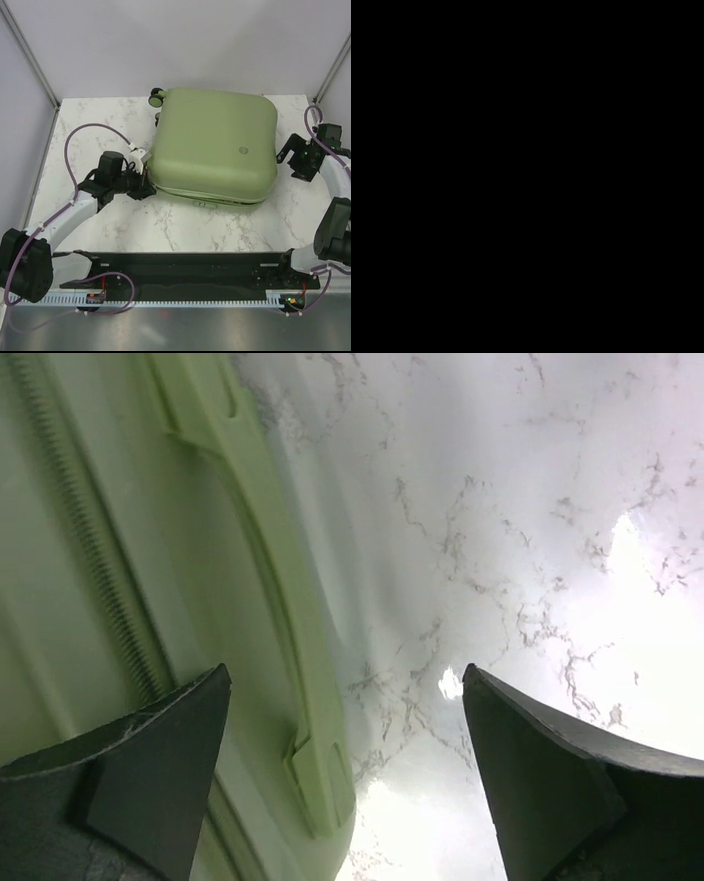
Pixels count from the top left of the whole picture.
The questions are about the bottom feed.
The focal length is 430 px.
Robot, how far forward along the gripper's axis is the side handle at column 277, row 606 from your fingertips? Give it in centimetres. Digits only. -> 1.6
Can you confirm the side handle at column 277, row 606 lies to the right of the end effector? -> No
